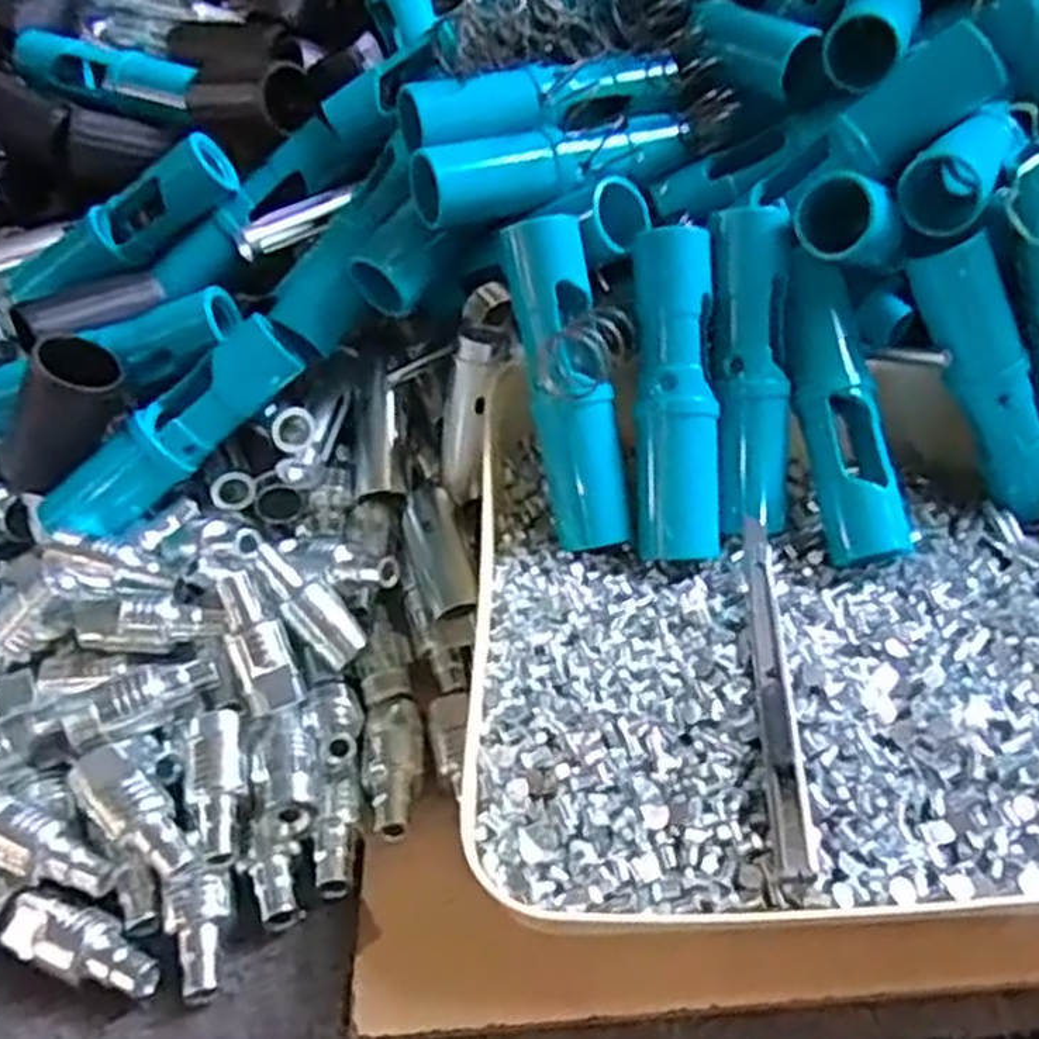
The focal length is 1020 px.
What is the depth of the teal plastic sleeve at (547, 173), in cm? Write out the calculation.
Edges: (409, 189), (683, 147)
Physical span ~ 11.1 cm
Span in pixels = sqrt((683 - 409)**2 + (189 - 147)**2) = 277 px
Depth = focal length * physical span / span in pixels = 1020 * 11.1 / 277 = 40.9 cm
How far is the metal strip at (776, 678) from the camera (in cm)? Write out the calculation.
Edges: (749, 520), (799, 880)
Physical span ~ 11.7 cm
Span in pixels = sqrt((799 - 749)**2 + (880 - 520)**2) = 363 px
Depth = focal length * physical span / span in pixels = 1020 * 11.7 / 363 = 32.9 cm
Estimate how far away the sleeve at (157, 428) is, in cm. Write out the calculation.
Edges: (66, 533), (280, 331)
Physical span ~ 11.9 cm
Span in pixels = sqrt((280 - 66)**2 + (533 - 331)**2) = 294 px
Depth = focal length * physical span / span in pixels = 1020 * 11.9 / 294 = 41.3 cm
